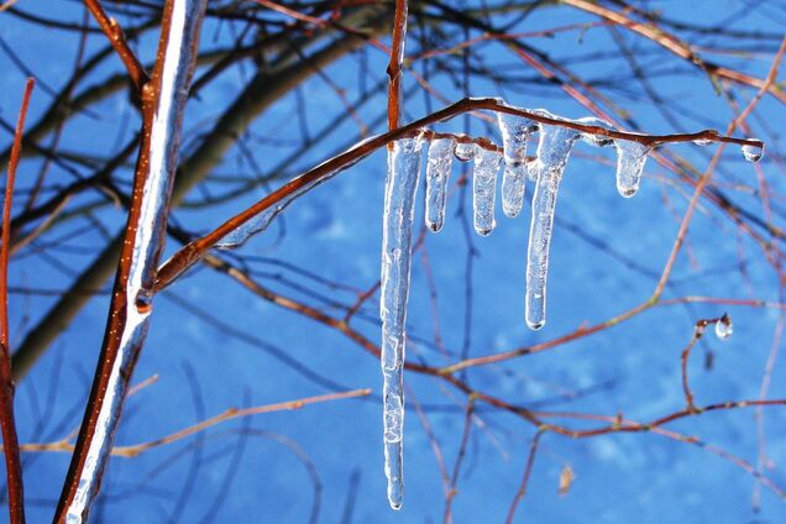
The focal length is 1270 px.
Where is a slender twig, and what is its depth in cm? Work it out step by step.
Location: (388, 137)
Endpoints: (161, 271), (759, 142)
Apparent size = sqrt((759 - 161)**2 + (271 - 142)**2) = 612 px
True size ~ 16.5 cm
Depth = focal length * true size / apparent size = 1270 * 16.5 / 612 = 34.2 cm
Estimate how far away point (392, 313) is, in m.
0.403
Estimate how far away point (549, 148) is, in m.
0.387
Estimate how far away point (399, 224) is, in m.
0.383
